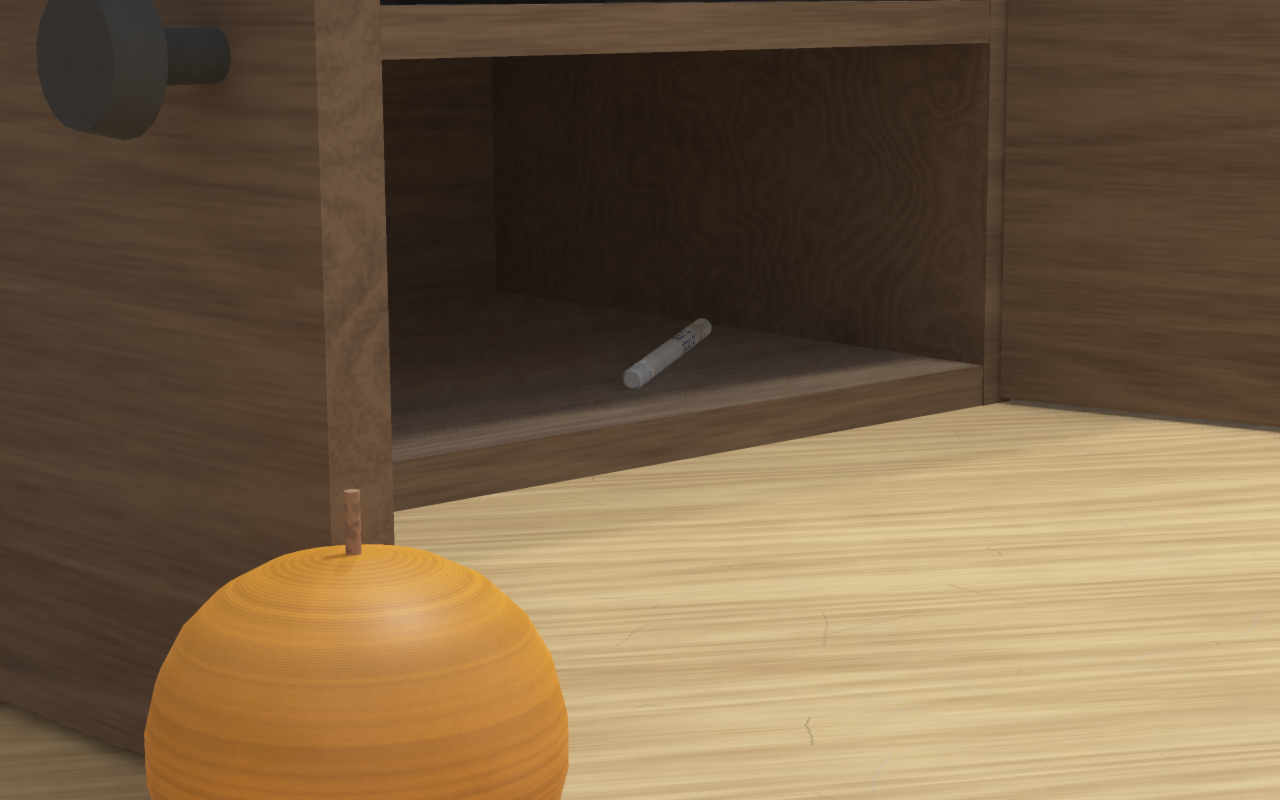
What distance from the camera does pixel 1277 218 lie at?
76.9 cm

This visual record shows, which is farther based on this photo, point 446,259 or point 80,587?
point 446,259

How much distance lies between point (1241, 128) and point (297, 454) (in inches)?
18.44

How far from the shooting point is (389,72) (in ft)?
3.28

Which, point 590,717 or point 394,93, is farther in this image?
point 394,93

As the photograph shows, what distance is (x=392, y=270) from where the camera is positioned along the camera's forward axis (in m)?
1.01

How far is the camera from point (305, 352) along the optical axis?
1.288 feet

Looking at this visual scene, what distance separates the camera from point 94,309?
1.435 ft

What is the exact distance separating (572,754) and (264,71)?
0.15m

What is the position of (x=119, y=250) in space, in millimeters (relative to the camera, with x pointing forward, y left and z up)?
(429, 98, 28)

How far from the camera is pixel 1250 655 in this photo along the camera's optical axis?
0.52 metres

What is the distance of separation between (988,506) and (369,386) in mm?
314

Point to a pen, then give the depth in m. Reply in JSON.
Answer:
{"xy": [665, 354], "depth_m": 0.823}

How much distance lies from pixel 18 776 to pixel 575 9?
0.33 metres

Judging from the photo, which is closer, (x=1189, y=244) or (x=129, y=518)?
(x=129, y=518)

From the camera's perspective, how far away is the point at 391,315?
976 millimetres

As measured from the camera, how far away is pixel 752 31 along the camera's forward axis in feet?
2.42

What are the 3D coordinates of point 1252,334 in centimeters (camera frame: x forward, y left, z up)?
(78.0, -21.0, 2.2)
